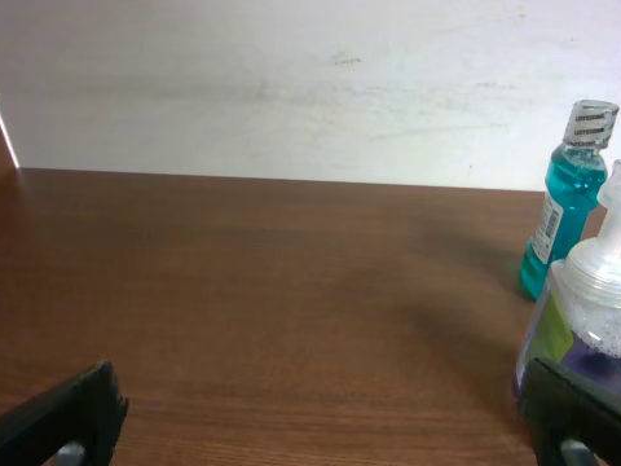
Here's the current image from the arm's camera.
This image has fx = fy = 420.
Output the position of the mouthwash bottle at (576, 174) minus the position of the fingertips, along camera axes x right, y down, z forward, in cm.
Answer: (20.1, -8.1, 23.8)
